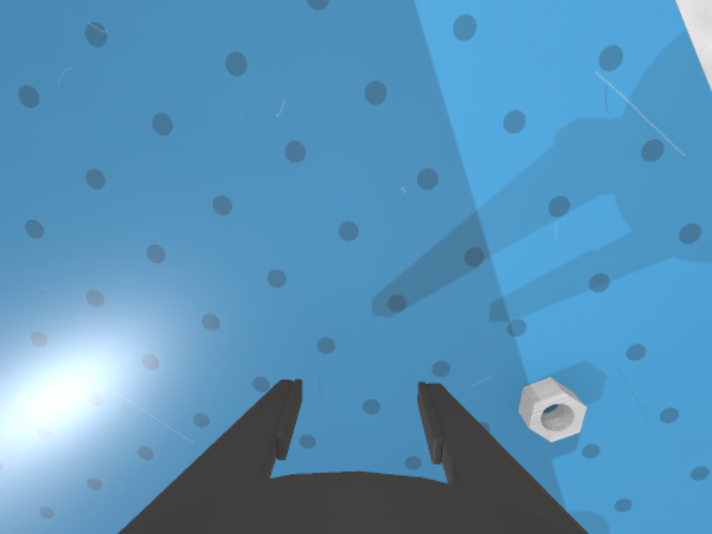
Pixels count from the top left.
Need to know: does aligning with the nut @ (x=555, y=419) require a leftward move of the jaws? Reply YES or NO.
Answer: NO
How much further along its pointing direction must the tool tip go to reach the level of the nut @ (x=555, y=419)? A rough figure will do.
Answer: 2 centimetres
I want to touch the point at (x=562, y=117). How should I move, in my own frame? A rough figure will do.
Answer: right by 7 centimetres; up by 9 centimetres; forward by 2 centimetres
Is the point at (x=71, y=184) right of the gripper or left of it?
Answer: left
